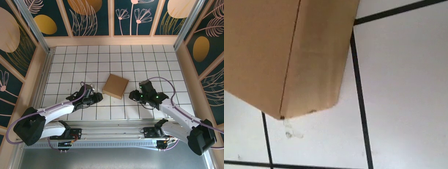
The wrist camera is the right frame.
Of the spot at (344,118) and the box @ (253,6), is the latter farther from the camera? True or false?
False

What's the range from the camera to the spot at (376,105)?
Estimated at 18.6 centimetres.

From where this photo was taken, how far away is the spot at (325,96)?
That's 18.8 centimetres.

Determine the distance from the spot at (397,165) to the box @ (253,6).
approx 13.1 centimetres

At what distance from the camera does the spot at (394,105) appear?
Looks like 17.9 centimetres.

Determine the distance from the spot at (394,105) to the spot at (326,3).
I'd say 7.3 centimetres.

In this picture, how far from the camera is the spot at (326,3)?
The spot at (326,3) sits about 15.9 centimetres away.

